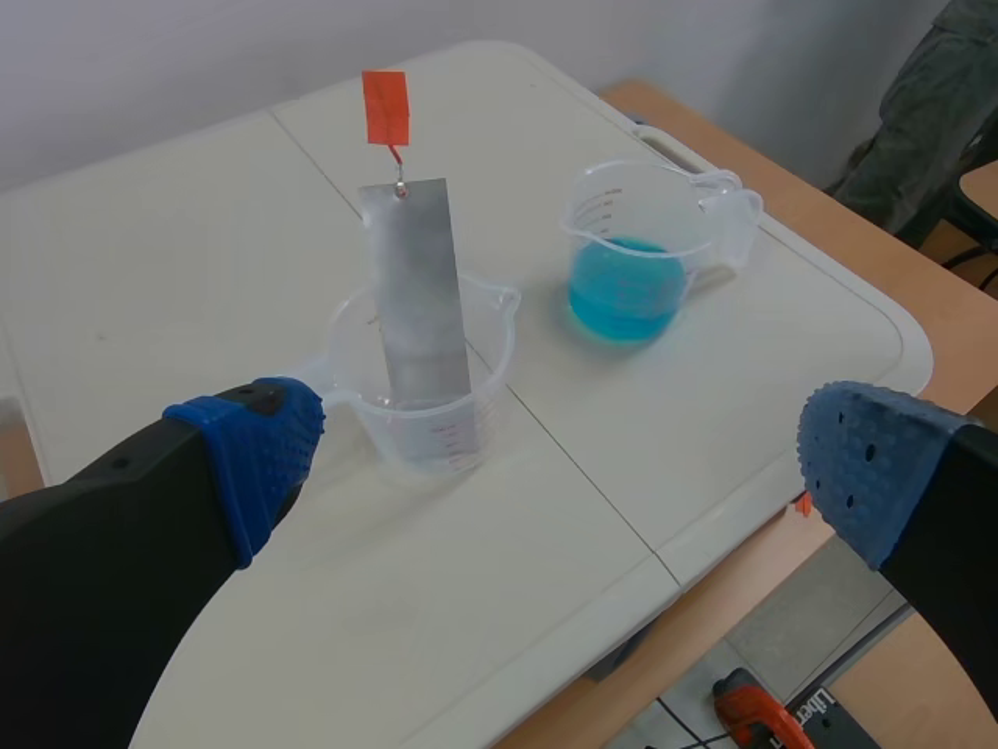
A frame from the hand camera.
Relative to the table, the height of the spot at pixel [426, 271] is 0.09 m.
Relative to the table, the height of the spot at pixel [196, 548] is 0.23 m.
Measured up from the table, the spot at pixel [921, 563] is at 0.23 m.
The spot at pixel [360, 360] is 0.05 m above the table.
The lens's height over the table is 0.31 m.
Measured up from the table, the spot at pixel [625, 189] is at 0.06 m.
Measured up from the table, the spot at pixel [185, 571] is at 0.23 m.
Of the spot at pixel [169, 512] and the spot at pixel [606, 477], the spot at pixel [606, 477] is lower.
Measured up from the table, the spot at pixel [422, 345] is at 0.06 m.
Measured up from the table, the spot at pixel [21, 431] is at 0.00 m.
